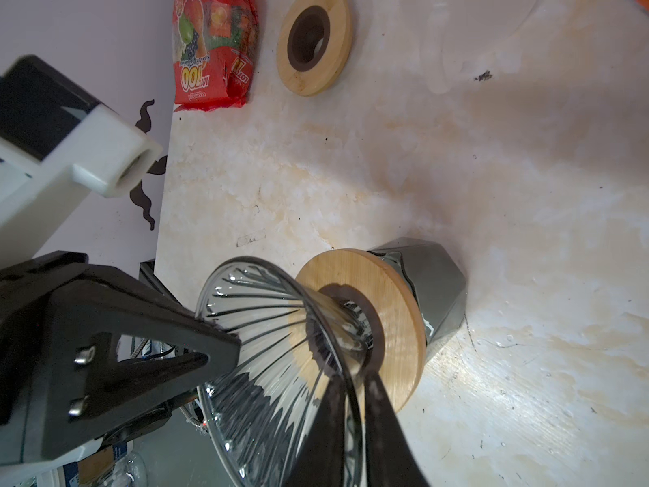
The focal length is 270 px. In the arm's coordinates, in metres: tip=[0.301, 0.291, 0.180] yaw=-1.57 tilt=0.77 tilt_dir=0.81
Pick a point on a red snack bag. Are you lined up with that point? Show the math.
Red snack bag: at (213, 26)
Spot straight below the gripper: (400, 347)
Gap right in the image ≈ -0.282 m
Gap up in the image ≈ 0.302 m
Image right, in the arm's axes = (cos(yaw), sin(yaw)) = (cos(-1.57), sin(-1.57)) = (0.001, -1.000)
Image up, in the arm's axes = (-sin(yaw), cos(yaw)) = (1.000, 0.001)
Move = gap right · image right + gap up · image up = -0.282 · (0.001, -1.000) + 0.302 · (1.000, 0.001) = (0.302, 0.282) m
Goal = tip + move = (0.301, 0.291) + (0.302, 0.282) = (0.603, 0.573) m
Length of the move = √(0.302² + 0.282²) = 0.413 m
Lined up (within 0.02 m)? 0.413 ≥ 0.02, so no
